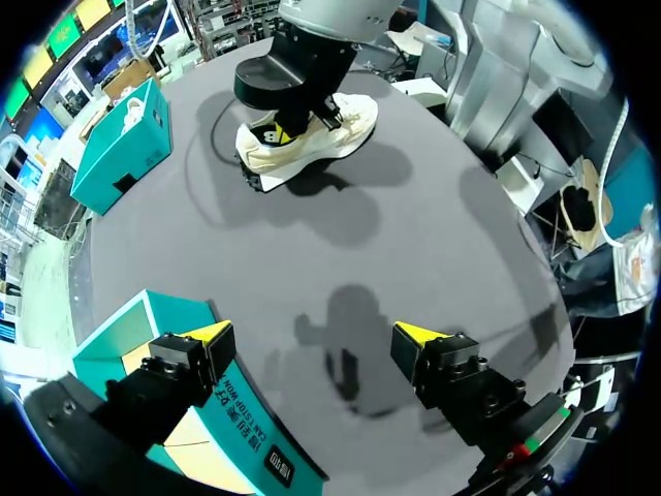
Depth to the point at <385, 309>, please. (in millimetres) 296 mm
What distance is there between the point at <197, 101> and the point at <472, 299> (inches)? 34.0 in
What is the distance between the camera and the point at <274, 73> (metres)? 0.153 m
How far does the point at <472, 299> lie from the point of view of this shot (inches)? 11.4 in
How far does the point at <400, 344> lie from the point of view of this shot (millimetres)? 97 mm
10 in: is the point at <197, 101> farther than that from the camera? Yes
